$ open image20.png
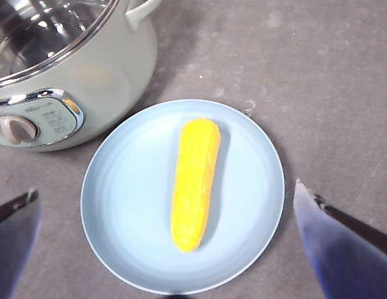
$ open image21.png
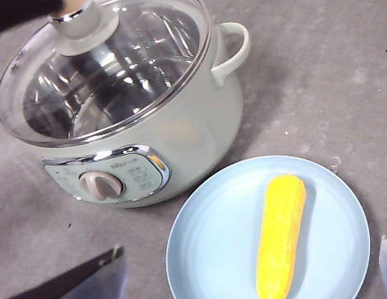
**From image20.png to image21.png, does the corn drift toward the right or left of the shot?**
right

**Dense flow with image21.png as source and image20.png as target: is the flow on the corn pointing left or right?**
left

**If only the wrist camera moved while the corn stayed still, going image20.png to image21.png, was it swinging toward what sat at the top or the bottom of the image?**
the top

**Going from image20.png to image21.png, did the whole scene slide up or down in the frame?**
down

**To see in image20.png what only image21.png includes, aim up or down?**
up

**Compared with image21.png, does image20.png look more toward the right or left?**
right

